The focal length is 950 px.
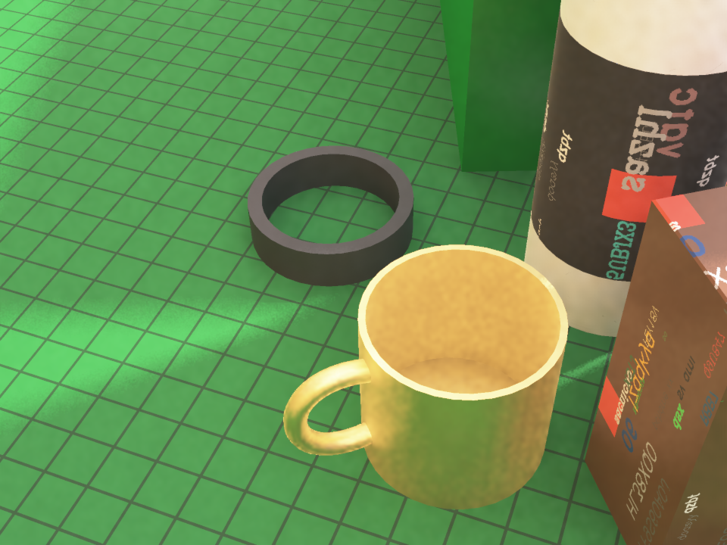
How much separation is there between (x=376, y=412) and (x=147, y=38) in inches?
16.03

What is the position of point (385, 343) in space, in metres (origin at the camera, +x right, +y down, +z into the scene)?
(0.010, 0.033, 0.438)

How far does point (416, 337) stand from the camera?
452 mm

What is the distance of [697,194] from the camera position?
32.0 cm

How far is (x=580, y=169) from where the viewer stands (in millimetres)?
422

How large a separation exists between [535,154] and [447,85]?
104mm

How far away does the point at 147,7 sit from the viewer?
72.2 cm

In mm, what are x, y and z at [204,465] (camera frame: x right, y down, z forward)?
(-72, 87, 431)

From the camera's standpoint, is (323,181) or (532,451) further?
(323,181)

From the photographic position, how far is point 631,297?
349mm

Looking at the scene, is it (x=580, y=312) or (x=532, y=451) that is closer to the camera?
(x=532, y=451)

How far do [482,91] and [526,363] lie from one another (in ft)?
0.566

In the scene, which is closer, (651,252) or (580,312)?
(651,252)

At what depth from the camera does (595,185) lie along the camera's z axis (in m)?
0.421

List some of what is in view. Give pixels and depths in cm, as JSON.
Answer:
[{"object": "mug", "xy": [451, 347], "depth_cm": 46.3}]

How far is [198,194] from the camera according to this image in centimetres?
56.6

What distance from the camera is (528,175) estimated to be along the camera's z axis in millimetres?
572

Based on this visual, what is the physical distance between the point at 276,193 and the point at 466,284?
161 millimetres
